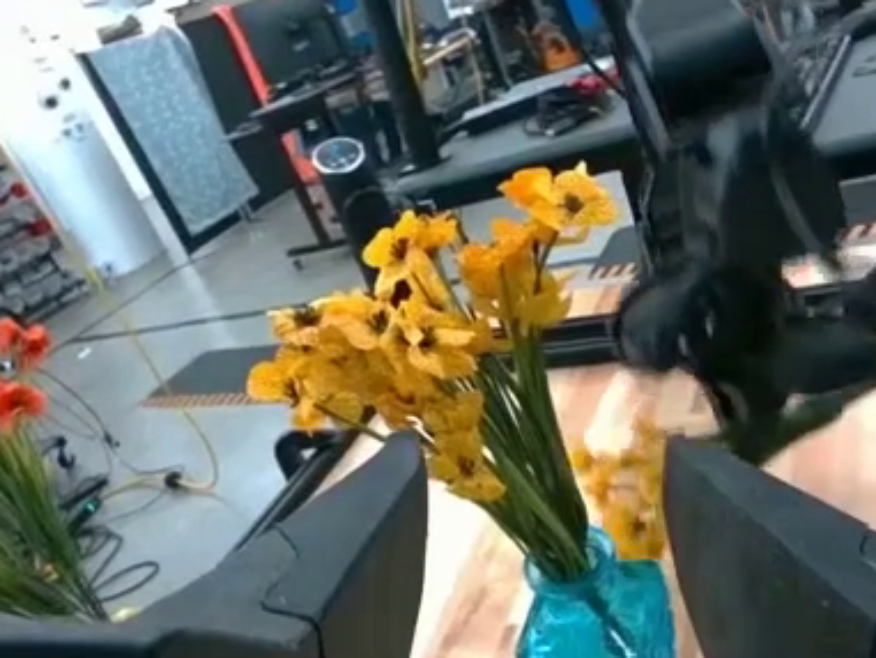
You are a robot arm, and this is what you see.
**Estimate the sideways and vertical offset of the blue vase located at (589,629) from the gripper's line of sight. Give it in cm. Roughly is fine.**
The offset is 4 centimetres to the right and 20 centimetres down.

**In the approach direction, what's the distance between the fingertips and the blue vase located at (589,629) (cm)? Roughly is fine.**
Close to 20 centimetres.

